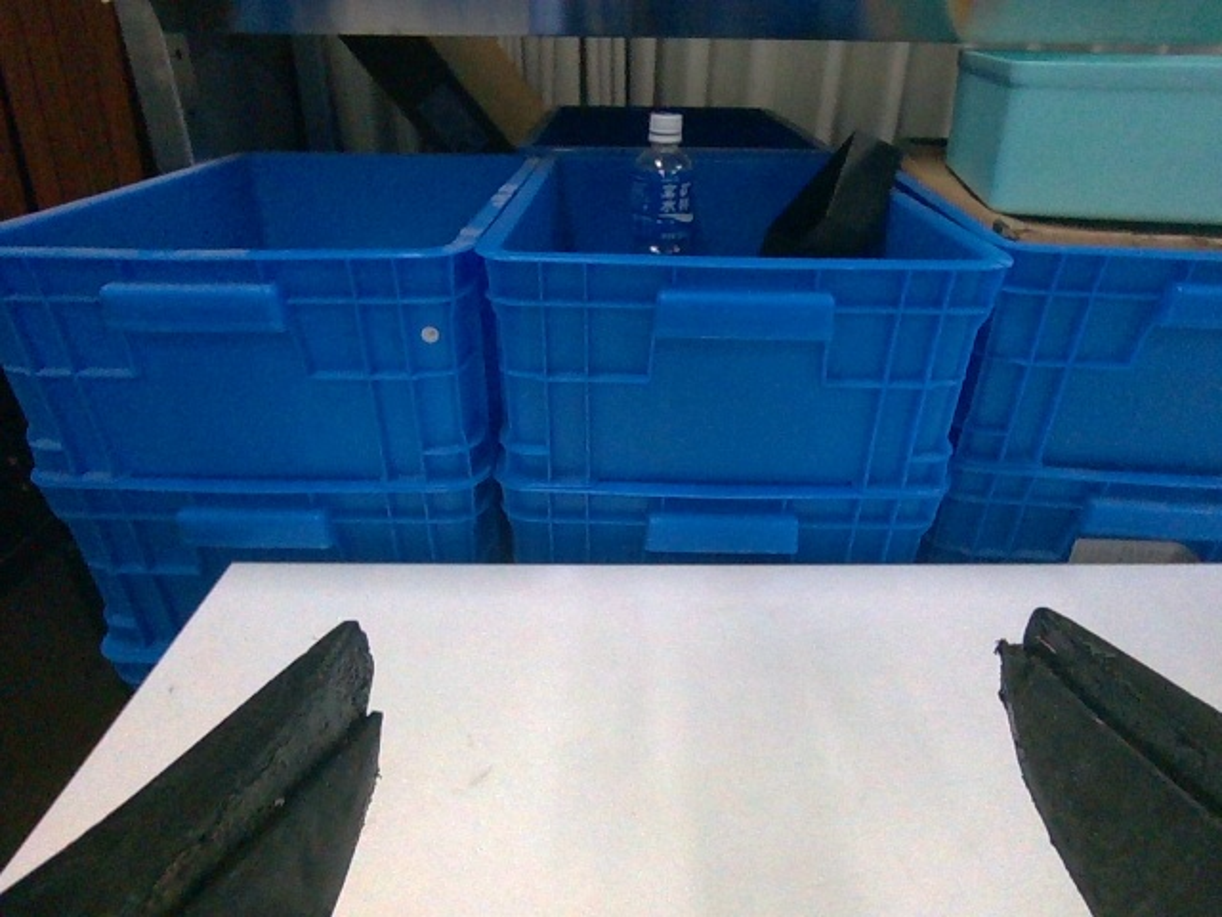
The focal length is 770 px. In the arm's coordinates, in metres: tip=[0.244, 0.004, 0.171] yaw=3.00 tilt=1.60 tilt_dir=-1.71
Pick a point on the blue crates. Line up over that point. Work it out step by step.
Blue crates: pixel (736, 344)
Going straight down, the gripper lands: below the image
Gap right in the image: about 0.056 m
Gap up in the image: about 0.375 m
Image right, in the arm's axes = (cos(yaw), sin(yaw)) = (cos(3.00), sin(3.00)) = (-0.990, 0.141)
Image up, in the arm's axes = (-sin(yaw), cos(yaw)) = (-0.141, -0.990)
Move = gap right * image right + gap up * image up = 0.056 * (-0.990, 0.141) + 0.375 * (-0.141, -0.990) = (-0.108, -0.363) m
Target = tip + move = (0.244, 0.004) + (-0.108, -0.363) = (0.136, -0.359) m
Distance to move = sqrt((-0.108)^2 + (-0.363)^2) = 0.379 m
Lined up already (within 0.02 m)? 0.379 >= 0.02, so no
